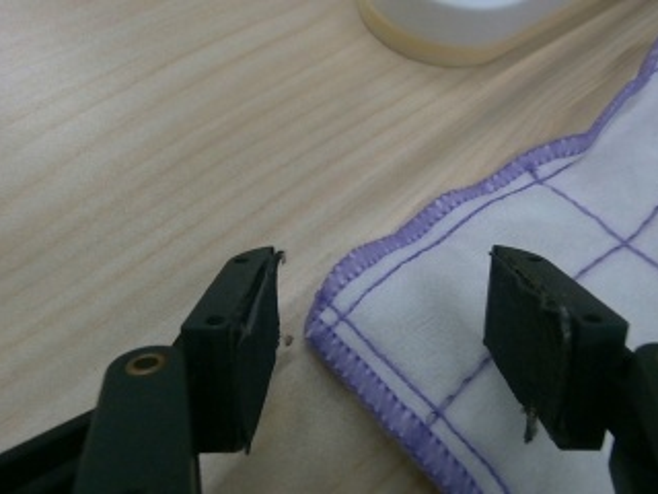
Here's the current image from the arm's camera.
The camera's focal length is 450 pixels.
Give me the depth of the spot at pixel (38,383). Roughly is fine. That's 11 cm.
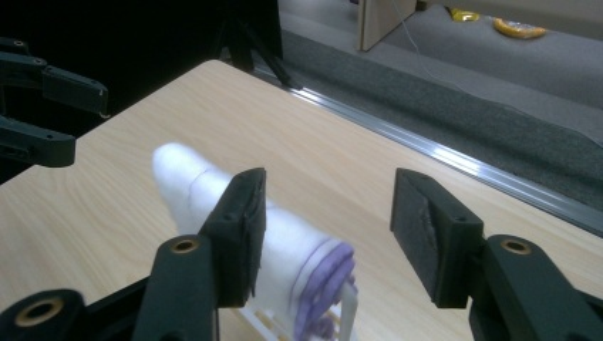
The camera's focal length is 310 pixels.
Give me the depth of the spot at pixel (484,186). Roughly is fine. That's 38 cm.
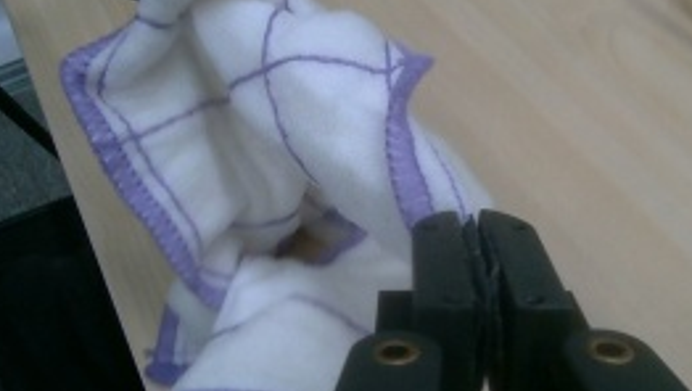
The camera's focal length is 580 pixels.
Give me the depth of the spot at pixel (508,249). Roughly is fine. That's 9 cm.
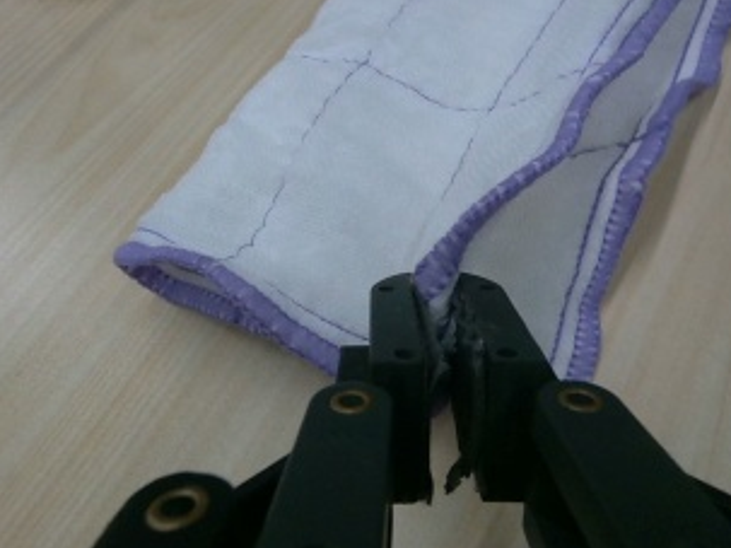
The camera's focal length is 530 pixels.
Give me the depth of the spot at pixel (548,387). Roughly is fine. That's 7 cm.
